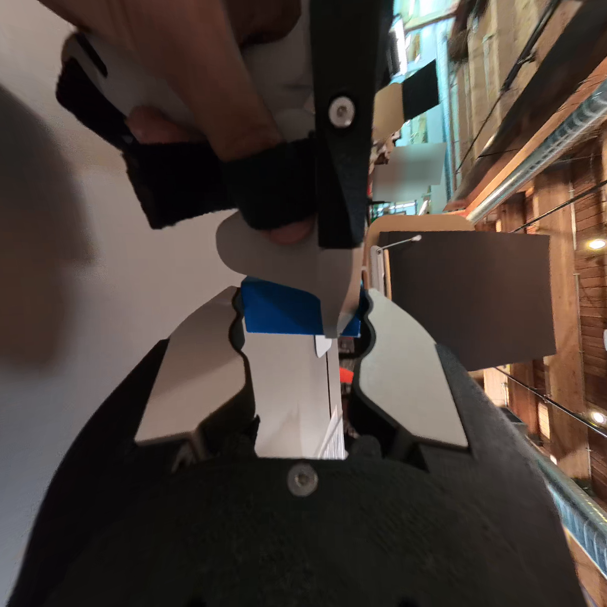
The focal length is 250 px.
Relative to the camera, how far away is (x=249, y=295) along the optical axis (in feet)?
0.420

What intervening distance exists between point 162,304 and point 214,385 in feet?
0.402

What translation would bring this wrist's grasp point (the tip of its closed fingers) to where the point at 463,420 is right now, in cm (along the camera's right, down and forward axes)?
(4.2, 3.7, -7.9)

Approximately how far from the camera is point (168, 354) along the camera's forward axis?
0.084 m

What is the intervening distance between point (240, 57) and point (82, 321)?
0.434ft

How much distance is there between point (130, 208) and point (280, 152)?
0.128m

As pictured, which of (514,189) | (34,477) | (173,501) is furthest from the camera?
(514,189)

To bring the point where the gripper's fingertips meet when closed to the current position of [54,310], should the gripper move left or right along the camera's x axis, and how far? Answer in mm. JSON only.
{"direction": "left", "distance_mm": 112}

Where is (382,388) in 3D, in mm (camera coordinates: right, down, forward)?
(23, 25, 75)

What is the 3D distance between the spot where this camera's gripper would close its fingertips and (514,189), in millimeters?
4930

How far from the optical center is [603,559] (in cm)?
227.9

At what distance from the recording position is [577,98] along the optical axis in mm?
2660

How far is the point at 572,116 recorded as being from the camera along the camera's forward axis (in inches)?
93.89

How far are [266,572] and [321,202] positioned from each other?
0.081 m

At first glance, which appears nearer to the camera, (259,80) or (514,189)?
(259,80)

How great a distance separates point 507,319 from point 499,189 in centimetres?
459.1

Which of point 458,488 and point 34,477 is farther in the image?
point 34,477

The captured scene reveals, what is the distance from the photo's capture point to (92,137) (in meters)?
0.135

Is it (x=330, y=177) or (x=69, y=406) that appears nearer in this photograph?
(x=330, y=177)

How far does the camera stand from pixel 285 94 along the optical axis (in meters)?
0.080

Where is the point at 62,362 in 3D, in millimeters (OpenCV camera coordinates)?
(-111, 27, 117)

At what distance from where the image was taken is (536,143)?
3.387 metres

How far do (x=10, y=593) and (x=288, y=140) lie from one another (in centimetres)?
19.7

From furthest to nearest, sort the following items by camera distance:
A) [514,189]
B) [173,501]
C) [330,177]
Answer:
[514,189] > [330,177] > [173,501]

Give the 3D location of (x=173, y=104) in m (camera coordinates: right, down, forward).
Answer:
(-0.044, -0.067, 0.086)

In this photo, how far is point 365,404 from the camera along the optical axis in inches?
2.80

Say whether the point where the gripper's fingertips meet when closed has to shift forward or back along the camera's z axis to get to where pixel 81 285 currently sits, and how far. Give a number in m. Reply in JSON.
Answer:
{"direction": "back", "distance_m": 0.019}
